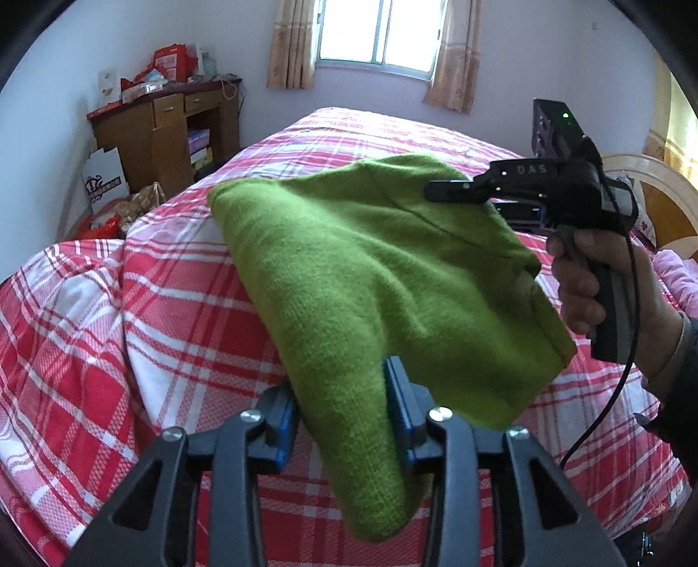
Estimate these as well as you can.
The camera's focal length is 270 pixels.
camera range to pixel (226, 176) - 0.351 m
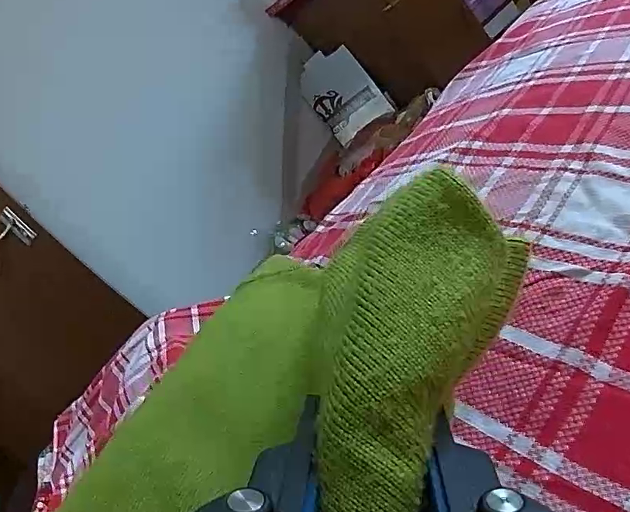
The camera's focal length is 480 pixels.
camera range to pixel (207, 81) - 1.716 m
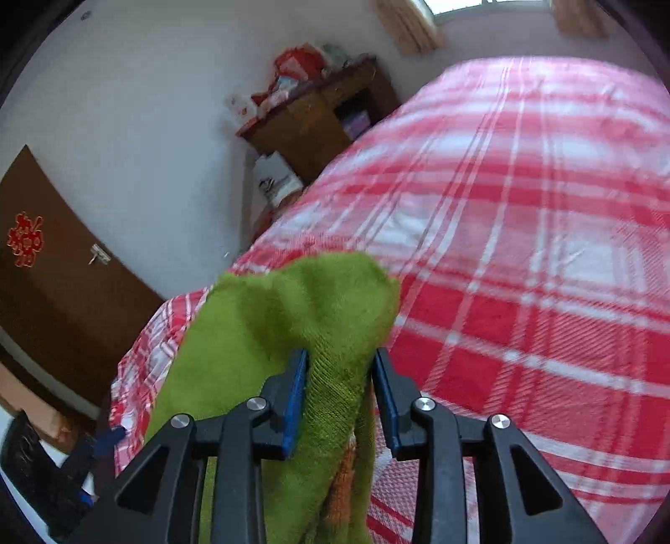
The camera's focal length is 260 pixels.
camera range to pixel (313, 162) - 1.439 m
